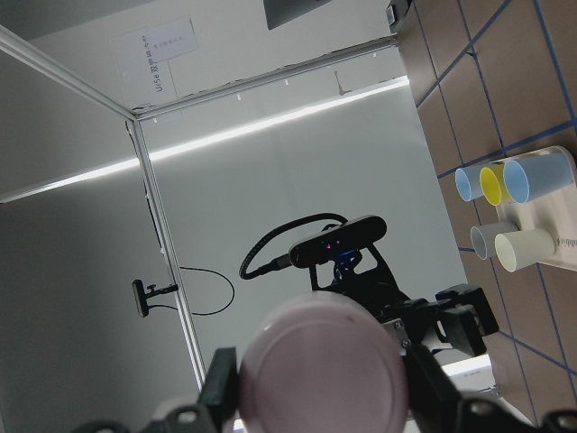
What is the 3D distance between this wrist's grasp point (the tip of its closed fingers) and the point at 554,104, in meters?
0.712

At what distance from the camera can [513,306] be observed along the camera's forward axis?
3.469 feet

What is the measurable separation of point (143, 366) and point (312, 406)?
2.531 metres

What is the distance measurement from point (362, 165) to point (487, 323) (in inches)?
82.48

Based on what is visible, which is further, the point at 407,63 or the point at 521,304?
the point at 407,63

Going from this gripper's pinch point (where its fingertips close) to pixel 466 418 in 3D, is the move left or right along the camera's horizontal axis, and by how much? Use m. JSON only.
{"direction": "right", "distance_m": 0.033}

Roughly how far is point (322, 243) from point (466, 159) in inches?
33.76

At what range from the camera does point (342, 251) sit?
359 mm

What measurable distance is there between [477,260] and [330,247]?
0.997 m

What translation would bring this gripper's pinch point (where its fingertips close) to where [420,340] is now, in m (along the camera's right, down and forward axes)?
(0.075, 0.025, 0.118)

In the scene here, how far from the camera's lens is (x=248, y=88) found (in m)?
1.461

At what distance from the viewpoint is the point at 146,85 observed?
2.653m

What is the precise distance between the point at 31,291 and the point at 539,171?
273.7 cm

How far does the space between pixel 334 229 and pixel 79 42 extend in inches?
115.58

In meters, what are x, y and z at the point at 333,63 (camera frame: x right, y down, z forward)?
(0.146, -0.523, 1.434)

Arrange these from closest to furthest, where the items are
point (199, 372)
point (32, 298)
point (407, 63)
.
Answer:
1. point (407, 63)
2. point (199, 372)
3. point (32, 298)

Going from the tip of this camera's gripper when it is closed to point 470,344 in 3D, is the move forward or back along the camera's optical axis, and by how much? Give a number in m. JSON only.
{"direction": "forward", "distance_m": 0.086}

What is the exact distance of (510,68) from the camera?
0.774 metres

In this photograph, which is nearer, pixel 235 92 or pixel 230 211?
pixel 235 92

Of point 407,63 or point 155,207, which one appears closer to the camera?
point 407,63

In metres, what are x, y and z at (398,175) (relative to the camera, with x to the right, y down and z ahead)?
(0.590, -0.223, 2.281)

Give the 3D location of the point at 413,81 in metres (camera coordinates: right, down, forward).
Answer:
(0.387, -0.424, 1.318)

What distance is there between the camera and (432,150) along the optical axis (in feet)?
4.352

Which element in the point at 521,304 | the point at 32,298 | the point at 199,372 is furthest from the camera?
the point at 32,298

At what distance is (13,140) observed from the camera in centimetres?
253.9

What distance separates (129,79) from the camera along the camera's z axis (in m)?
2.660

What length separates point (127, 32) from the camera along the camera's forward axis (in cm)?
266.6
